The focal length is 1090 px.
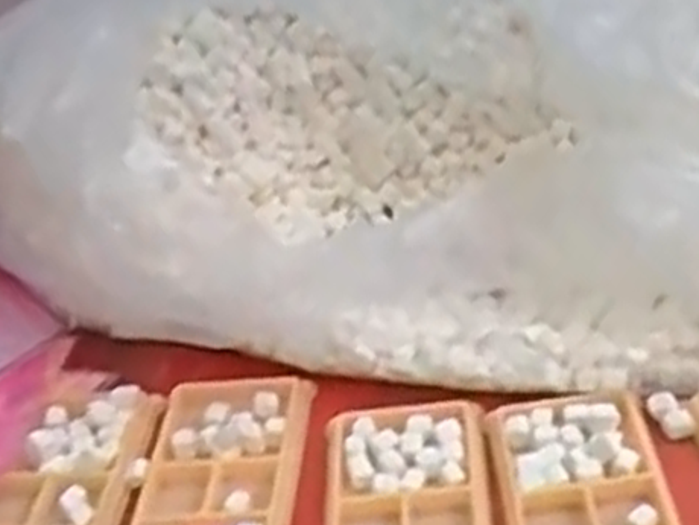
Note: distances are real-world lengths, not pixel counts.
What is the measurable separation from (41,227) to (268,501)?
0.694ft

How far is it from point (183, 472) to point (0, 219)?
0.643ft

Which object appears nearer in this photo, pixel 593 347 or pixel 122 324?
pixel 593 347

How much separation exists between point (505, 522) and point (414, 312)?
0.450ft

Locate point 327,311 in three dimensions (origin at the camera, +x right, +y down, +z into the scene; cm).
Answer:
(-1.1, 2.5, 57.3)

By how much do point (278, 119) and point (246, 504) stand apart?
0.295 meters

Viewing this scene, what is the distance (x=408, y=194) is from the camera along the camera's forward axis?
717mm

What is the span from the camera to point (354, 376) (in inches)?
23.10

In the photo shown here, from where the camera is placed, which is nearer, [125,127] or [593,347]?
[593,347]

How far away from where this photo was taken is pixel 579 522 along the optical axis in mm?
507

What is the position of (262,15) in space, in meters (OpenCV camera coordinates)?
(-0.059, -0.168, 0.745)

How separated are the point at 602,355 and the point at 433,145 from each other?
21.1 cm

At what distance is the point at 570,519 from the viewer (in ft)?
1.669

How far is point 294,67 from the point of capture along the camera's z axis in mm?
721

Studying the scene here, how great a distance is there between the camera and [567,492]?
0.512 metres

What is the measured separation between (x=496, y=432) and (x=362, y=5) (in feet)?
1.012

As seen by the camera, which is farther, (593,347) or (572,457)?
(593,347)

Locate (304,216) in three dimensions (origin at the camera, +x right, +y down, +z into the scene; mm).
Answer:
(-29, -30, 723)

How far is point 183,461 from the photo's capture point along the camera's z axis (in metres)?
0.573

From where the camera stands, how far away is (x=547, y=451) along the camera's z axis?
20.89 inches

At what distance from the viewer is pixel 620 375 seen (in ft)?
1.837

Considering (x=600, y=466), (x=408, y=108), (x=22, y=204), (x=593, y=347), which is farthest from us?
(x=408, y=108)

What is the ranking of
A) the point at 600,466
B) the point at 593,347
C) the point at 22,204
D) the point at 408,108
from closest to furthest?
the point at 600,466 → the point at 593,347 → the point at 22,204 → the point at 408,108
